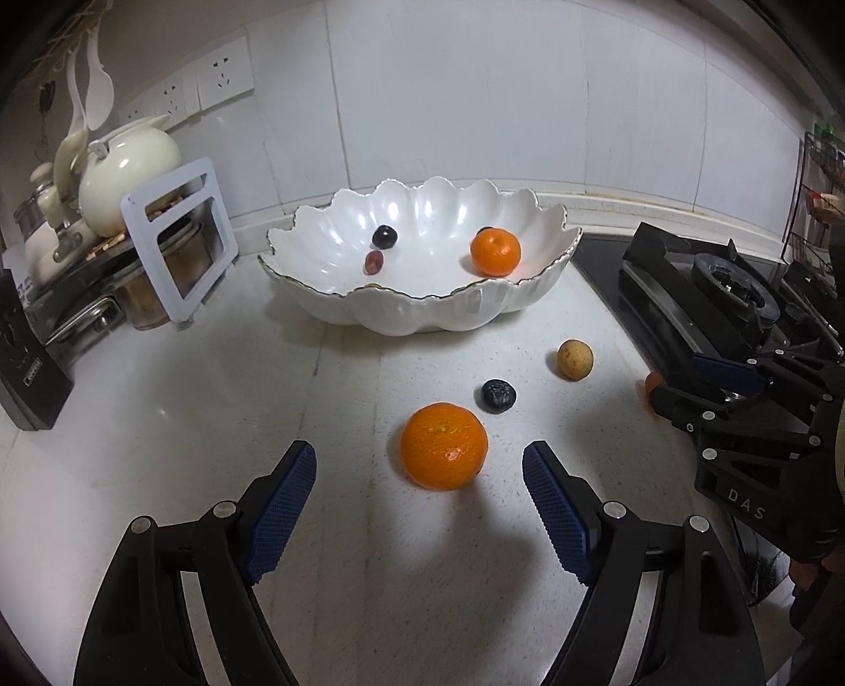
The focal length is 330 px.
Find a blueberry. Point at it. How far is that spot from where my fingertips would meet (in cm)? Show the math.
Where the fingertips would meet: pixel (418, 443), depth ≈ 13.1 cm
Blueberry: pixel (498, 396), depth ≈ 18.9 cm
Forward = object depth − fingertip depth = 18.9 − 13.1 = 5.8 cm
Right of the fingertips ≈ 4.8 cm
Down from the fingertips ≈ -1.2 cm
Distance = √(forward² + right² + down²) = √(5.8² + 4.8² + (-1.2)²) = 7.6 cm
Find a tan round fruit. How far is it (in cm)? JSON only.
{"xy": [574, 360], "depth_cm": 19.8}
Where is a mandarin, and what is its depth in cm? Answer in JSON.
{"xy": [444, 446], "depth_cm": 14.6}
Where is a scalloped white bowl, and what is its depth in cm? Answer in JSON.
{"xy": [423, 312], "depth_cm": 19.1}
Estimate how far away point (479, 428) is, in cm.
15.8
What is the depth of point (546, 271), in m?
0.189
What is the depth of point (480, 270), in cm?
28.8
